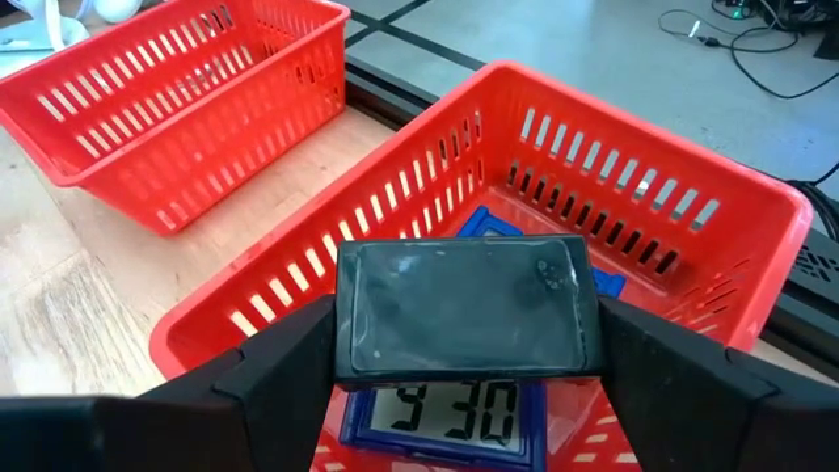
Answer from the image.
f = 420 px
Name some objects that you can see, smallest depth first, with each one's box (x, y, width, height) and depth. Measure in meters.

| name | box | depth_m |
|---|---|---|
| blue digital timer | [340, 206, 285, 266] | 0.124 |
| red plastic basket | [151, 63, 660, 408] | 0.141 |
| red plastic basket | [0, 0, 349, 235] | 0.258 |

